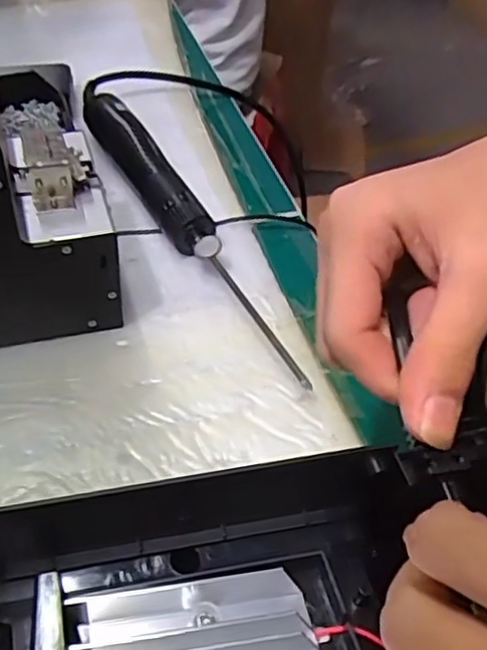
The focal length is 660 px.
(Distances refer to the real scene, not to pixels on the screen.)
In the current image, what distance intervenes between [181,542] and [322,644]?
2.23 inches

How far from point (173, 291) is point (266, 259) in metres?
0.08

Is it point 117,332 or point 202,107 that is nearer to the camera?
point 117,332

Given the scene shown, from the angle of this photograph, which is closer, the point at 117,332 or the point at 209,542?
the point at 209,542

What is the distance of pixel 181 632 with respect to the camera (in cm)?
19.6

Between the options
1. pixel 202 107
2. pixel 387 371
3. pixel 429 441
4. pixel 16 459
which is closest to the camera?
pixel 429 441

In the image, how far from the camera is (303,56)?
1.75 metres

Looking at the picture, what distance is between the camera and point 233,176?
0.59m

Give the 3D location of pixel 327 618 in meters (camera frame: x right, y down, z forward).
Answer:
(0.027, 0.096, 0.207)

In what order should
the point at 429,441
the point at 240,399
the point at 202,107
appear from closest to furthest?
the point at 429,441 → the point at 240,399 → the point at 202,107

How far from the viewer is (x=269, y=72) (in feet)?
4.75

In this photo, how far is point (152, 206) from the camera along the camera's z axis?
1.659 feet

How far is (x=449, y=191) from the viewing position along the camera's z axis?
0.23 meters

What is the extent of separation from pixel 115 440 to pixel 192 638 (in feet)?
0.60

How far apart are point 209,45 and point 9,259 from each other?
35.88 inches

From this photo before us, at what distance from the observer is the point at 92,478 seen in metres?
0.35

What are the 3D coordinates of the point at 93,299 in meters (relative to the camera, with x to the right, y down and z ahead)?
(-0.096, -0.015, 0.418)

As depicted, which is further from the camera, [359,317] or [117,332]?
[117,332]

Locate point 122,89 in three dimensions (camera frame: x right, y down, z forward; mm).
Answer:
(-118, -218, 654)

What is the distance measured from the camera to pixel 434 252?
227mm

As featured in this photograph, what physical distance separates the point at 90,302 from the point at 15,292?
0.05 meters

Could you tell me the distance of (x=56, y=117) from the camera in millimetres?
569

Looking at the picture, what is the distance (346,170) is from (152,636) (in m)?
1.99
